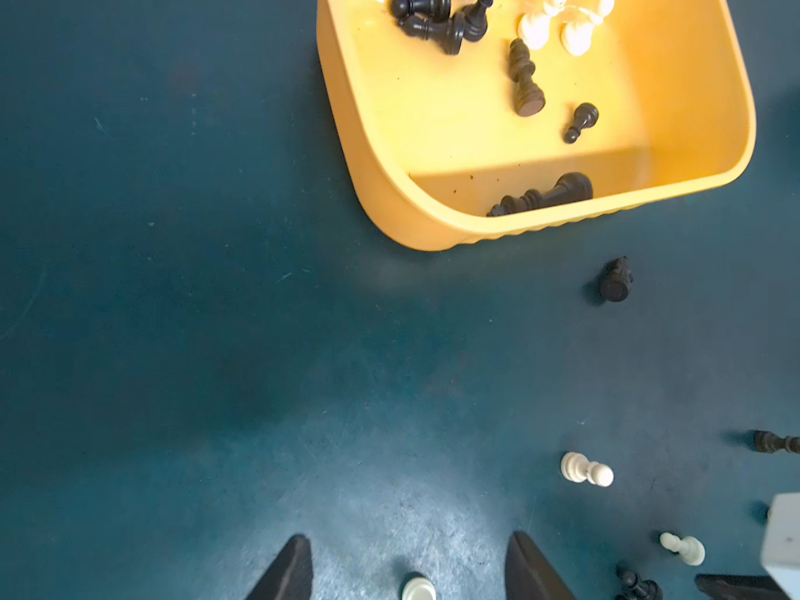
> What's the range from the camera to the brown pawn at (530,96) in inches?
9.3 in
> Sighting down the gripper, is the white pawn at (417,599) within 1.6 in of that line?
no
> How far apart are the fingertips and the yellow storage box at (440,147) in inches?
8.0 in
> How far to the side of the end effector does the brown pawn at (530,96) lie in inches?
2.9 in to the right
